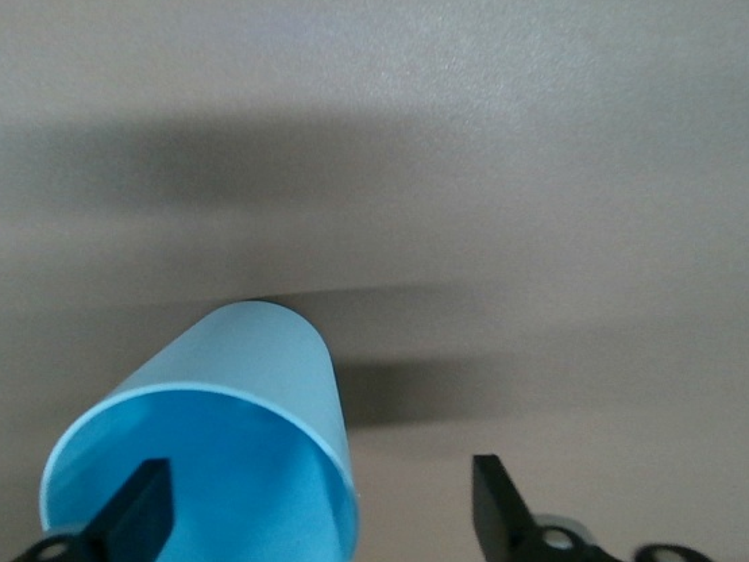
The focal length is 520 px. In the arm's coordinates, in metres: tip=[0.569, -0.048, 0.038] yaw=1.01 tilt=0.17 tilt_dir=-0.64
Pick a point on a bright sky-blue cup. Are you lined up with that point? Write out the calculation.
Bright sky-blue cup: pixel (242, 480)
Where the gripper would land: (323, 463)
Offset right in the image ≈ -0.031 m
Offset up in the image ≈ -0.017 m
Image right, in the arm's axes = (cos(yaw), sin(yaw)) = (cos(1.01), sin(1.01)) = (0.532, 0.847)
Image up, in the arm's axes = (-sin(yaw), cos(yaw)) = (-0.847, 0.532)
Move = offset right · image right + offset up · image up = -0.031 · (0.532, 0.847) + (-0.017) · (-0.847, 0.532) = (-0.002, -0.035) m
Goal = tip + move = (0.569, -0.048) + (-0.002, -0.035) = (0.567, -0.083) m
Length of the move = √((-0.002)² + (-0.035)²) = 0.035 m
Lined up (within 0.02 m)? 0.035 ≥ 0.02, so no
